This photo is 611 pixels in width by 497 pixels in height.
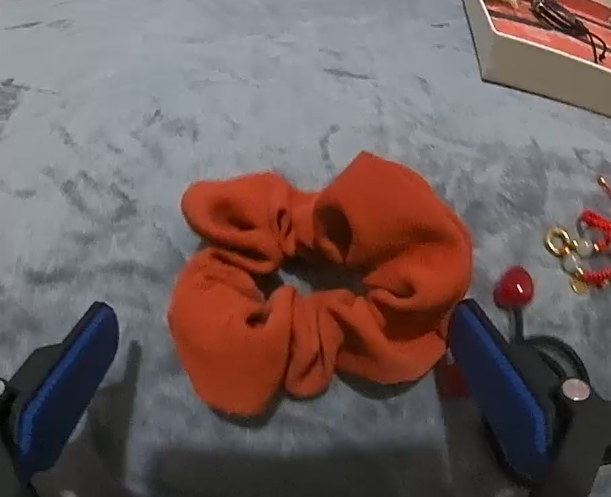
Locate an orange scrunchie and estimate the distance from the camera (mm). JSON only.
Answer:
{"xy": [321, 280], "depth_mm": 152}

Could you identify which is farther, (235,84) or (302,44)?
(302,44)

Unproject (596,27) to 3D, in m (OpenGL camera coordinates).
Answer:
(0.326, 0.221, -0.319)

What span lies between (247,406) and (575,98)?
26.3cm

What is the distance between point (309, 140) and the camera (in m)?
0.193

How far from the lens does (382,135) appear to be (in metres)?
0.197

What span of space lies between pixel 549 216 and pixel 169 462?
184 millimetres

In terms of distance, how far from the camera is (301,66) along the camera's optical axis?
0.232 meters

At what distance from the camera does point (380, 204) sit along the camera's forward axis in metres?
0.113

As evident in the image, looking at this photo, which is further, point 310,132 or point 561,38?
point 561,38

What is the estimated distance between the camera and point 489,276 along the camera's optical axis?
0.153 meters

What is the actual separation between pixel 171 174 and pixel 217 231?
6.7cm

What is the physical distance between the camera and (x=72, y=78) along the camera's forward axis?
0.223 m

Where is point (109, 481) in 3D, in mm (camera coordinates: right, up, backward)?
(-59, -77, -106)

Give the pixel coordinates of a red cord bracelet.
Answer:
(595, 253)

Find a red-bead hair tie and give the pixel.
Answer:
[515,290]

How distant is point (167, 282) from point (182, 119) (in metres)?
0.096

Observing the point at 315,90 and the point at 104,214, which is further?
the point at 315,90

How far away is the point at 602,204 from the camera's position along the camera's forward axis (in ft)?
0.568

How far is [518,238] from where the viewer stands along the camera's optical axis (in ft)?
0.534
